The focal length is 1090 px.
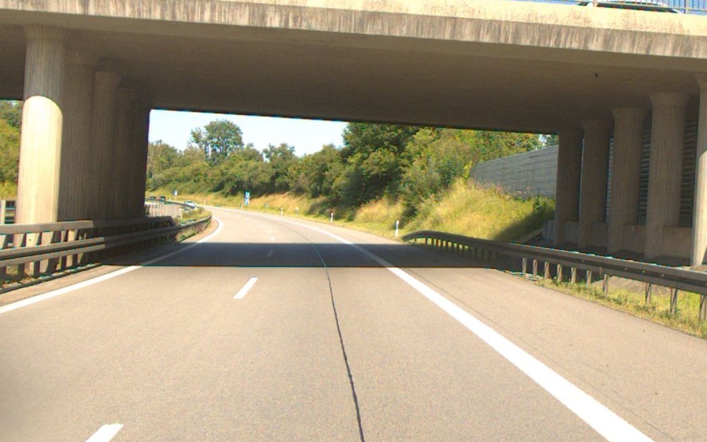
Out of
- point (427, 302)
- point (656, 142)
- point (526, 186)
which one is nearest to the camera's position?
point (427, 302)

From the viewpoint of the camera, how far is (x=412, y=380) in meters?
10.2

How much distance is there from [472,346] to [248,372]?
324 centimetres

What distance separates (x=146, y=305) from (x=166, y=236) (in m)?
30.2

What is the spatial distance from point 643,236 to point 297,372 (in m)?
23.2

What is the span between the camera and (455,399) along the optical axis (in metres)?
9.12

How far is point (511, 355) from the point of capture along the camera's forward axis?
11952 millimetres

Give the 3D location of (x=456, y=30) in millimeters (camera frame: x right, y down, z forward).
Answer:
(2273, -4023, 24036)

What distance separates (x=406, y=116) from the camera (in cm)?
3959

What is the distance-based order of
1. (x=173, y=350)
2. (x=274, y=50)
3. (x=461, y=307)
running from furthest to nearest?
(x=274, y=50) → (x=461, y=307) → (x=173, y=350)

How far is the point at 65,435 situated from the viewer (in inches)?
305

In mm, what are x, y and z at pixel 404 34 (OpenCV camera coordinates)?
(1118, -3934, 24020)

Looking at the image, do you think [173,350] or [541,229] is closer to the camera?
[173,350]

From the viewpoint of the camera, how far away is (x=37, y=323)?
50.0ft

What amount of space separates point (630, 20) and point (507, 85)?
22.3ft

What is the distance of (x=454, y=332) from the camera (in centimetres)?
1425

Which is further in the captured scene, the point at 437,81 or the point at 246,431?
the point at 437,81

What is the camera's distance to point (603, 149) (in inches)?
1488

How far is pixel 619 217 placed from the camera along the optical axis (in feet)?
112

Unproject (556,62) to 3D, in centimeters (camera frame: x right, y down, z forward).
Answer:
(494, -366, 2636)

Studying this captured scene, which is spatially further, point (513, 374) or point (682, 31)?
point (682, 31)

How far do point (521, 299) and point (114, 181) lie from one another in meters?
20.6

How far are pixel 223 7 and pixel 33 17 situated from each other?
178 inches
